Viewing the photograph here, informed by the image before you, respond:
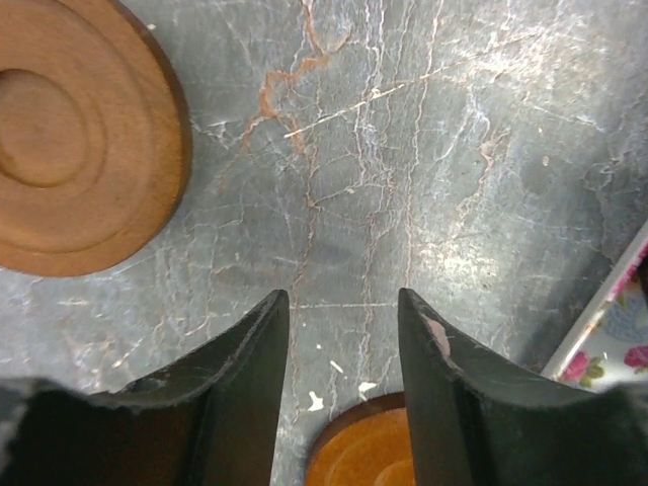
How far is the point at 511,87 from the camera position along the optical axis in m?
0.152

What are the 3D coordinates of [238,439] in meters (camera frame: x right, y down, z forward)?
(-0.014, 0.033, 0.073)

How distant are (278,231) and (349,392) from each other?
0.275ft

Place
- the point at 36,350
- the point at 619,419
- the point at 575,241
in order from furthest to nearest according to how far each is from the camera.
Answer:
the point at 36,350 > the point at 575,241 > the point at 619,419

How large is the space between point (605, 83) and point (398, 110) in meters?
0.074

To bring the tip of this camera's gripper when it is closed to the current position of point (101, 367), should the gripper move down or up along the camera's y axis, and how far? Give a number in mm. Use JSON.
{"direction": "down", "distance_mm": 37}

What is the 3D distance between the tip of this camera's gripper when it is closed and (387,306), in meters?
0.042

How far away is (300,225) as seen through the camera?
174 millimetres

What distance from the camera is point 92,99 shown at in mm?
153

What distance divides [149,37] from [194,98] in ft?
0.076

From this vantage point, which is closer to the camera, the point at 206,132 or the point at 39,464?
the point at 39,464

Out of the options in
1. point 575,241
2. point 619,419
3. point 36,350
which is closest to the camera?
point 619,419

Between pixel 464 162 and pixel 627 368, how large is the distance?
0.124 meters

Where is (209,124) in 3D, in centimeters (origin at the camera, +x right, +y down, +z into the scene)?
(-4.2, -4.3, 16.2)

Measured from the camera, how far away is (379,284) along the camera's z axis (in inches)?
7.14

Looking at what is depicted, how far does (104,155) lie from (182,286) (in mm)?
59

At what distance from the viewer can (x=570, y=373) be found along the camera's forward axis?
0.623 feet

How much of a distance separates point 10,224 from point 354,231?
130 millimetres

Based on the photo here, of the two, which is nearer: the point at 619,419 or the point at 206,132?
the point at 619,419

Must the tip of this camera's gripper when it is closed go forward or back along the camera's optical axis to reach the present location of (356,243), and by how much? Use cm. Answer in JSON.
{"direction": "forward", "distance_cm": 2.6}

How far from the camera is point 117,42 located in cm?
14.4

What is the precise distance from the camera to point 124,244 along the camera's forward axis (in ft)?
0.553

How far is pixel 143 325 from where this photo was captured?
0.194 meters

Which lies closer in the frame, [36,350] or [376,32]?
[376,32]

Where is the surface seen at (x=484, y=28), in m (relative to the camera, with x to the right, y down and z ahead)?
(0.055, -0.073, 0.146)

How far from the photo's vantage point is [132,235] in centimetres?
16.7

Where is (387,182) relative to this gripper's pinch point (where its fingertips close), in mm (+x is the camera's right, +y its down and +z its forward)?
(18, -42, 17)
